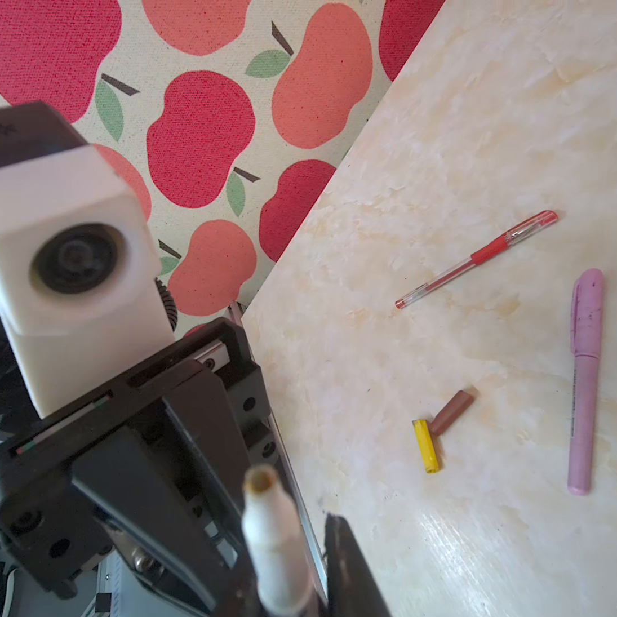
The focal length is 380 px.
If the lilac pen at (586,329) were reflected across the gripper in the camera view, which side of the gripper would it end up on, left or right? Answer: Left.
In a pixel editor, which arrow, right or left, would you hold to drag a marker placed on the yellow cap at (421,424) over to the red pen at (525,229)? Answer: Right.
Which direction, as seen by the camera, would carry the yellow cap at (421,424) toward the red pen at (525,229) rather than away from it: left or right? Answer: Right.
If the camera panned right, would the lilac pen at (586,329)'s distance from the centre of the view grow? Answer: No.
